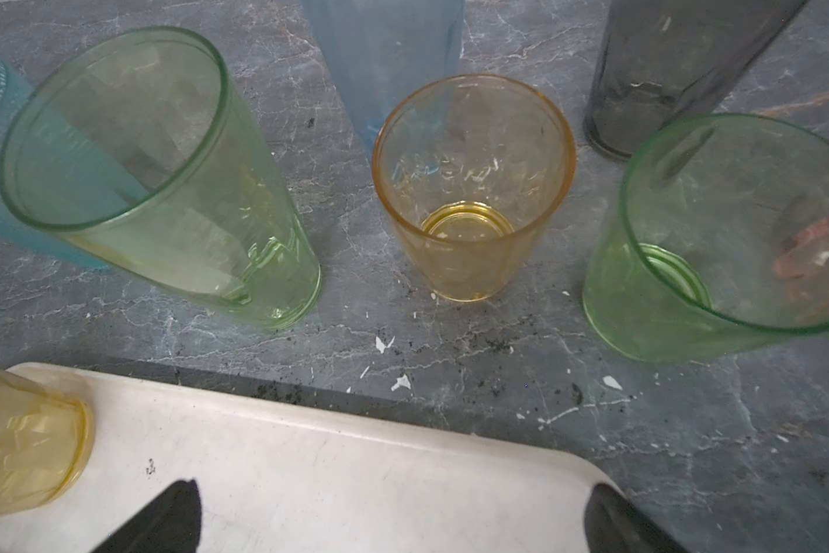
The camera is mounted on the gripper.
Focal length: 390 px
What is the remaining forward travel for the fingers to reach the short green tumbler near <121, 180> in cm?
10.3cm

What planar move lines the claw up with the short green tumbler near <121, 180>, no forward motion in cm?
11.8cm left / 4.7cm up

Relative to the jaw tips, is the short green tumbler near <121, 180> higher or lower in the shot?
higher

